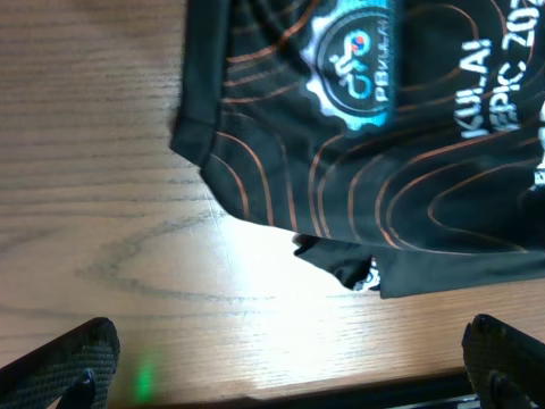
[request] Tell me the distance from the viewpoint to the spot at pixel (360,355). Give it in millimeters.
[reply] 281 mm.
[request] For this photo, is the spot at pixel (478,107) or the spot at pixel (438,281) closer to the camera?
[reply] The spot at pixel (478,107).
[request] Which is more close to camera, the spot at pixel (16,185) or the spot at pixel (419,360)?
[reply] The spot at pixel (16,185).
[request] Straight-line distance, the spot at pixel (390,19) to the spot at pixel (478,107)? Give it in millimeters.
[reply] 62 mm.
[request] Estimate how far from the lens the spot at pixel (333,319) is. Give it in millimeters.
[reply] 252 mm.
